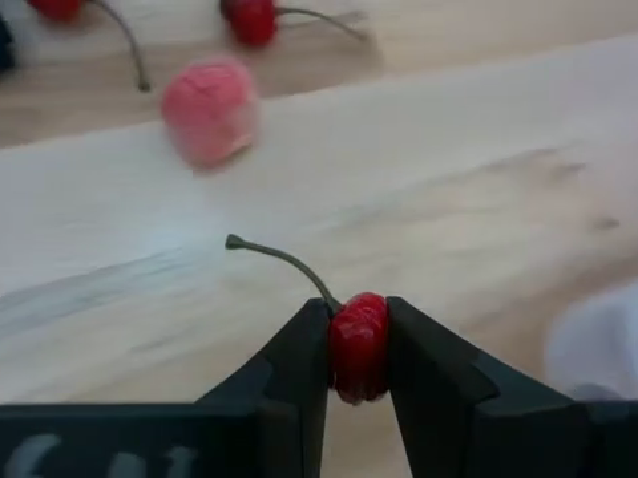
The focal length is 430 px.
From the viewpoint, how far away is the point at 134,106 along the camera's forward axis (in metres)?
0.140

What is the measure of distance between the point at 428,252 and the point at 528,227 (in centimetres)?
4.6

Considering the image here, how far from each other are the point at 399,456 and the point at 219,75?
0.130m

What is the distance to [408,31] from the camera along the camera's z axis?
0.175 meters

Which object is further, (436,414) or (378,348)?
(378,348)

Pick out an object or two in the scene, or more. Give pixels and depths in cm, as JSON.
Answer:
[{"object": "red cherry", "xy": [359, 348], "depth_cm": 9.0}, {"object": "pink berry", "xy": [210, 109], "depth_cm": 12.3}]

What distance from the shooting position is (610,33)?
206 mm

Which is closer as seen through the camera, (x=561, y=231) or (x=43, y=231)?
(x=43, y=231)

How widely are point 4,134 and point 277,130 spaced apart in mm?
84

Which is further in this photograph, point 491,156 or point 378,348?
point 491,156

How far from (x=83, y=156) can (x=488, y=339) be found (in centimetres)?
14.9

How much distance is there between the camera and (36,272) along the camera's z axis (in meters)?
0.122

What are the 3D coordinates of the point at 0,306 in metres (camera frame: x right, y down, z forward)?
(-0.089, 0.019, 0.118)

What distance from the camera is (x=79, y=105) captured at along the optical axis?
13.5 cm

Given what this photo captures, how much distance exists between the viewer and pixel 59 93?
0.134m

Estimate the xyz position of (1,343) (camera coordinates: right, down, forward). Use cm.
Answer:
(-8.7, 2.9, 11.6)

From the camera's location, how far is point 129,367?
123 millimetres

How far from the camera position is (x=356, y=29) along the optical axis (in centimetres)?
16.9
